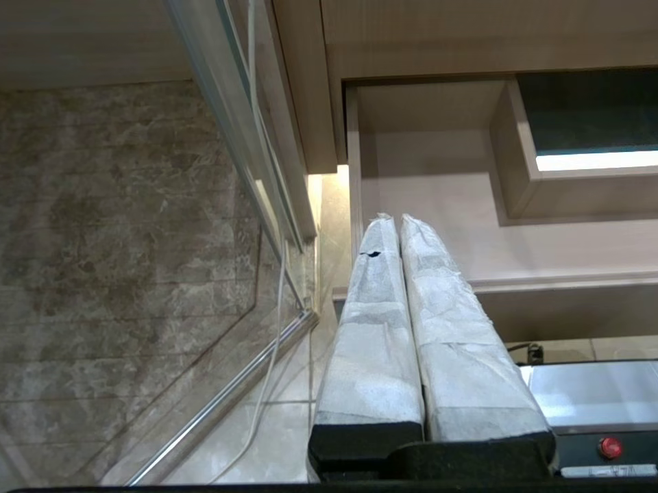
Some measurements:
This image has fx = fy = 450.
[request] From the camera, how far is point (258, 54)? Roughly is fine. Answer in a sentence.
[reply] Its depth is about 539 mm.
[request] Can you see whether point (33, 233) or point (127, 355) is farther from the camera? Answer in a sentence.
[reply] Point (33, 233) is the more distant one.
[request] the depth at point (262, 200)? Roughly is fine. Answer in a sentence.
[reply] It's about 531 mm away.
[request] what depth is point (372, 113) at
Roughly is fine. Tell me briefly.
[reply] Depth: 751 mm.
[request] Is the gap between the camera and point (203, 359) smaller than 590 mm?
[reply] No.
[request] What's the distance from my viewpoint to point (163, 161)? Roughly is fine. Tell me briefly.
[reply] 1043 mm from the camera.
